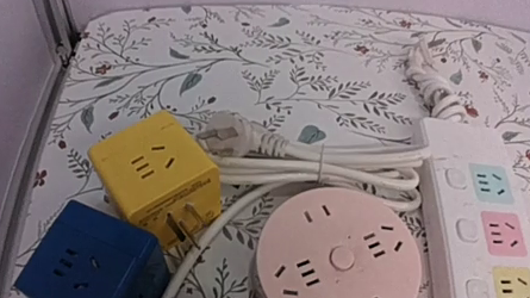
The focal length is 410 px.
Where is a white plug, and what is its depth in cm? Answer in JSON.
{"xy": [224, 132], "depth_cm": 26.7}
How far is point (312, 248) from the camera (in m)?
0.231
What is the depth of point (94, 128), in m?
0.322
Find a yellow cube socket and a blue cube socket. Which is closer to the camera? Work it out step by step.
Yellow cube socket: pixel (151, 171), depth ≈ 22.3 cm
Blue cube socket: pixel (93, 273), depth ≈ 18.8 cm
Compare the depths: 18.8 < 22.3
Answer: blue cube socket
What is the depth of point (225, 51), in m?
0.378
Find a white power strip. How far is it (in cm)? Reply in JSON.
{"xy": [498, 273], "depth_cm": 22.1}
